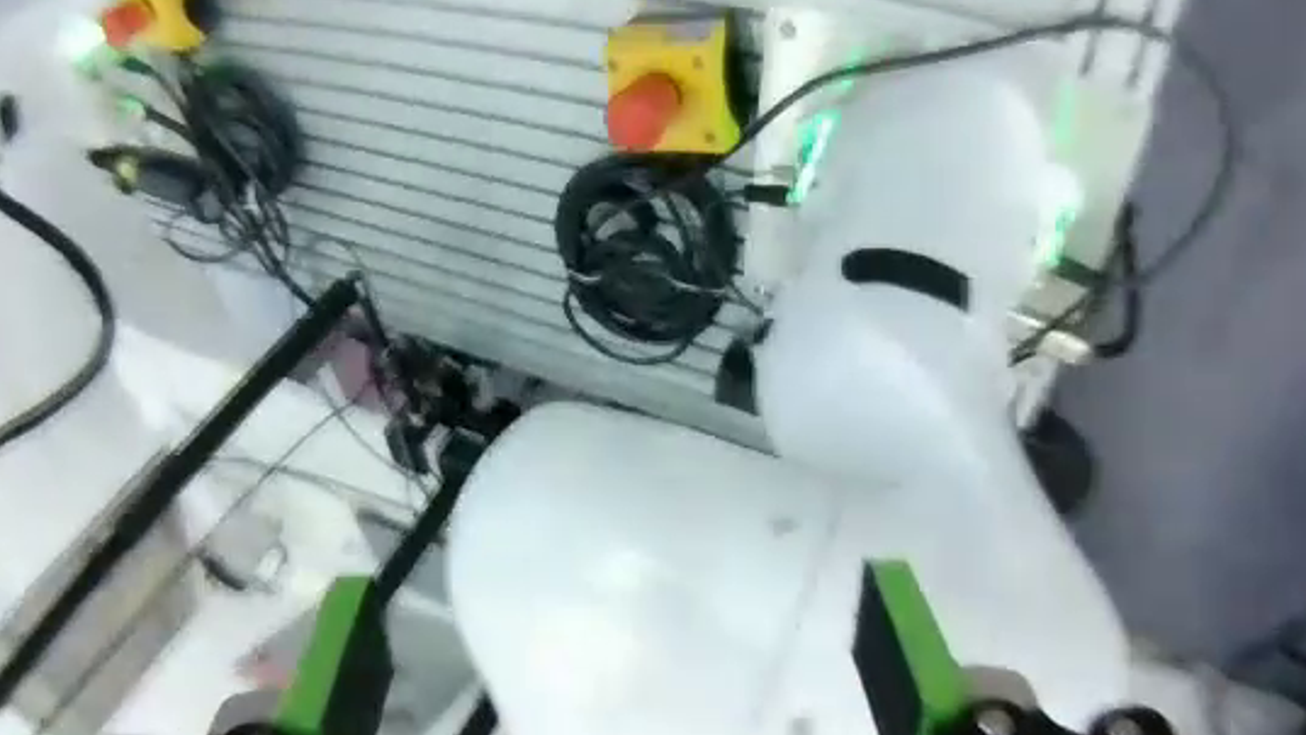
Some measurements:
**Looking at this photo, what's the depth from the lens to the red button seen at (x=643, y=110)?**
The camera is 49.8 cm from the red button seen at (x=643, y=110).

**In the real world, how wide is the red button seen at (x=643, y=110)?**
Best guess: 4.1 cm.

